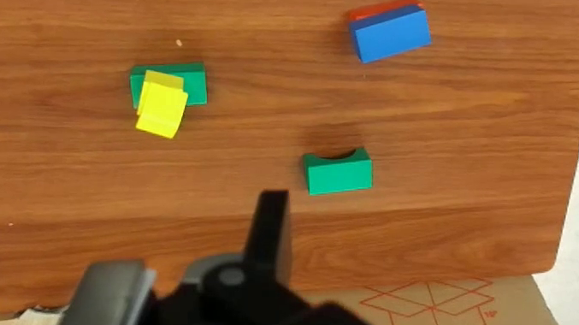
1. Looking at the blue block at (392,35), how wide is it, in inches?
~1.5 in
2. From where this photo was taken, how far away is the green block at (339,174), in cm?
~59.3 cm
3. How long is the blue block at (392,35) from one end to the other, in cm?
~6.7 cm
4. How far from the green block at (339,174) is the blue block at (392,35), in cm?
~14.0 cm
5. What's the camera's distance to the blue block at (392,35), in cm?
~54.6 cm
